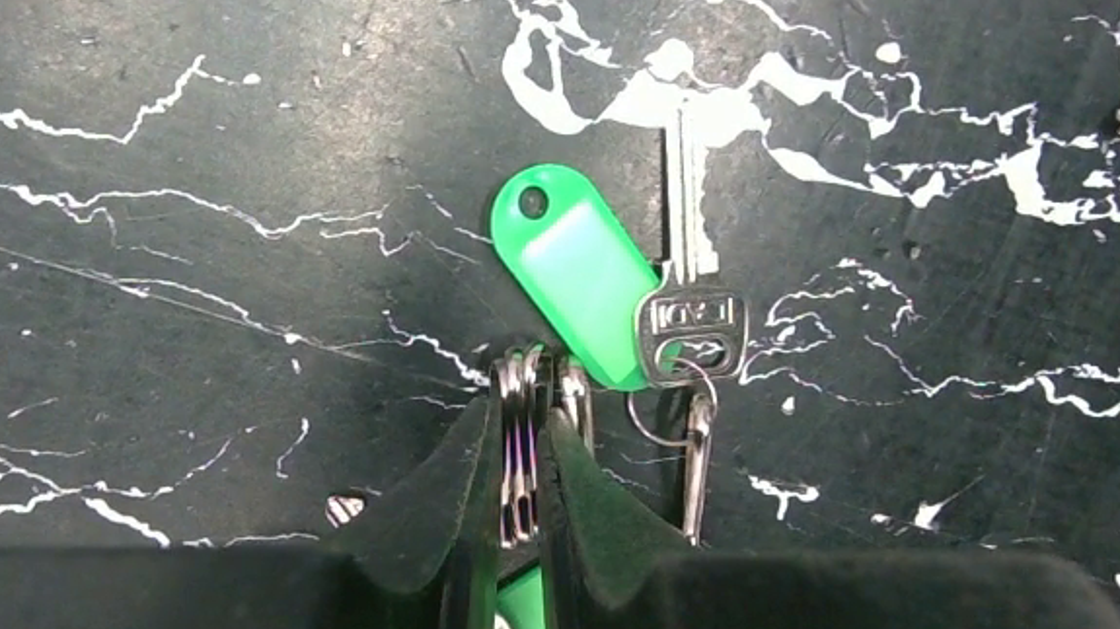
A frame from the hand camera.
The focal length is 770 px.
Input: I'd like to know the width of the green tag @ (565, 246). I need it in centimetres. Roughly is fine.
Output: 2 cm.
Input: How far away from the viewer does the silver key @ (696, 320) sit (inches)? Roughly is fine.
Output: 6 in.
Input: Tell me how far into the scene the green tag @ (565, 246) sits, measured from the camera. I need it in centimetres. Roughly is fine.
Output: 14 cm.
